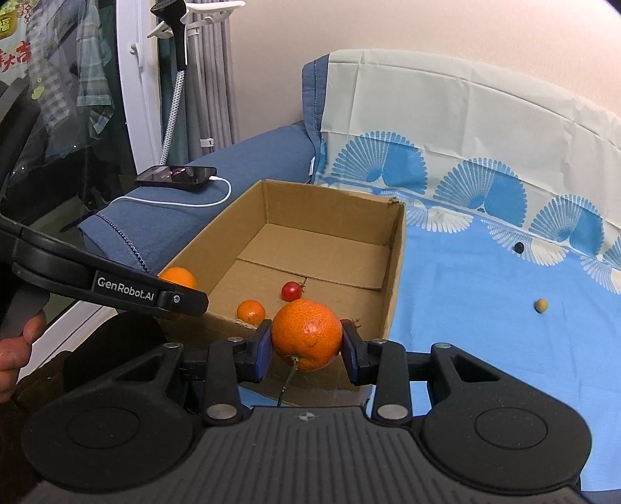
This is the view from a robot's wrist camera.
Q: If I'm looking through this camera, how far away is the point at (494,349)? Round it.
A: 0.38 metres
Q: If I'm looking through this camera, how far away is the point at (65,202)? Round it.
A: 1.13 metres
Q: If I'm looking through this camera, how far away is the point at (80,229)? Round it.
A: 0.37 metres
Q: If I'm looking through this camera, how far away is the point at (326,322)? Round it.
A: 0.13 metres
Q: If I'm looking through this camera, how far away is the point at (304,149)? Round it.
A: 0.76 metres
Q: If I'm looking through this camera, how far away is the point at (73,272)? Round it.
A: 0.09 metres
